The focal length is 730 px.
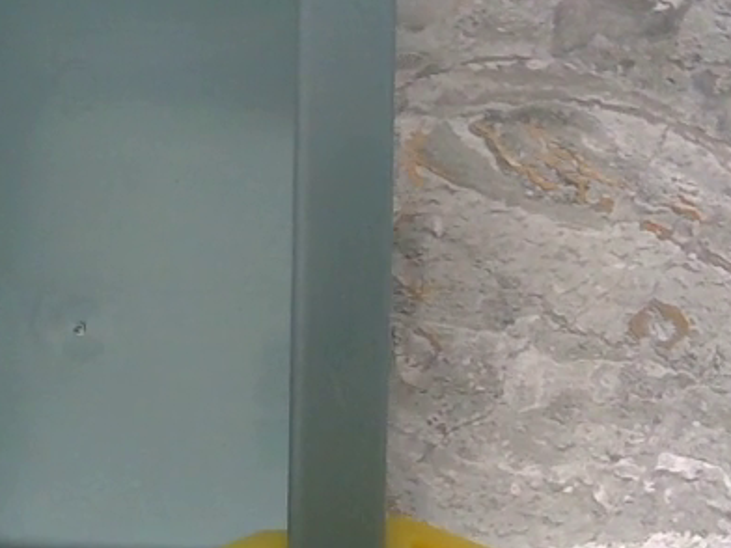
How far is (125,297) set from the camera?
0.183 meters

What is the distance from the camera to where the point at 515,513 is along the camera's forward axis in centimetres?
19.0

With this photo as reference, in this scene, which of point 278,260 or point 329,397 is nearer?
point 329,397

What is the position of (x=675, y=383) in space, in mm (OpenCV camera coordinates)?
(79, 28, 189)

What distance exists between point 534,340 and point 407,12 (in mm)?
89

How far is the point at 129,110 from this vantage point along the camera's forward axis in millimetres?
181

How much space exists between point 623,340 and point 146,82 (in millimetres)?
137

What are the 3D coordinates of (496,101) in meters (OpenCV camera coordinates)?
(0.033, -0.044, 0.187)

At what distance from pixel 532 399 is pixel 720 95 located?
90mm

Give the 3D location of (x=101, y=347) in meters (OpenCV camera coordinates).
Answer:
(-0.068, 0.019, 0.183)

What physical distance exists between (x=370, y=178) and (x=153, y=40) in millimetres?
133

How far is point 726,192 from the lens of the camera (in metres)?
0.188

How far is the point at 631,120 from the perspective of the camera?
187 mm

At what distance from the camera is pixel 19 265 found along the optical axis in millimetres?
182

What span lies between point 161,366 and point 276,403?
3.1 cm

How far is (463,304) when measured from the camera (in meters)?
0.188

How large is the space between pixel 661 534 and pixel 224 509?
0.370 ft

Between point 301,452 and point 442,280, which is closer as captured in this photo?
point 301,452

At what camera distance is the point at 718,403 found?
190 millimetres

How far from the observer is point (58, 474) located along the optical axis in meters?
0.184

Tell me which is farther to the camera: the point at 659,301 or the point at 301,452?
the point at 659,301
